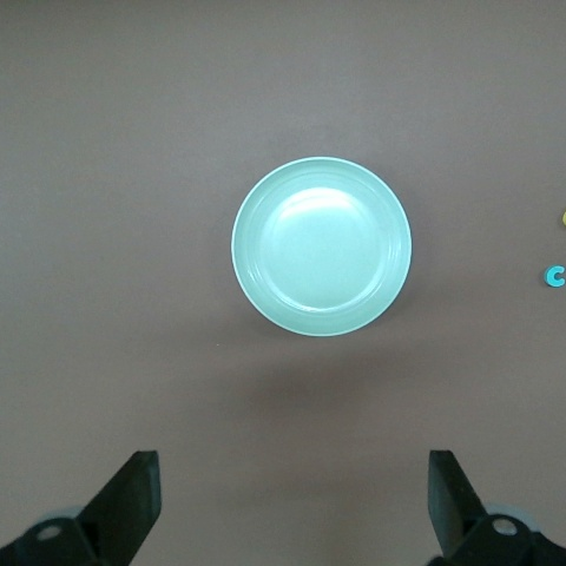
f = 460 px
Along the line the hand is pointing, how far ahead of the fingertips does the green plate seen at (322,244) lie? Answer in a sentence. Depth-wise, along the approach, the green plate seen at (322,244) lies in front of the fingers by 36.1 cm.
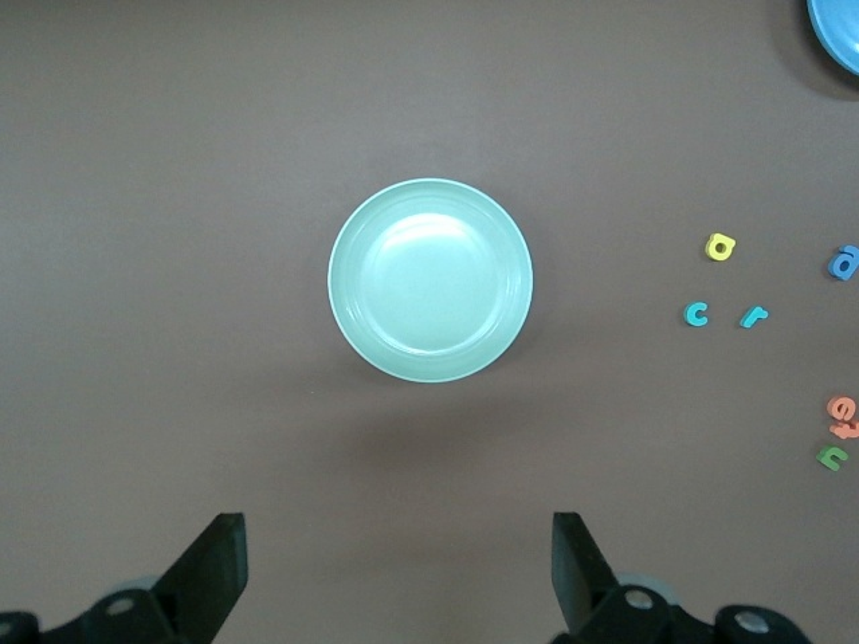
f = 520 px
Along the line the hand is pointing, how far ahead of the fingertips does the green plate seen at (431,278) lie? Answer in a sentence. Depth-wise, along the approach, the green plate seen at (431,278) lies in front of the fingers by 36.1 cm.
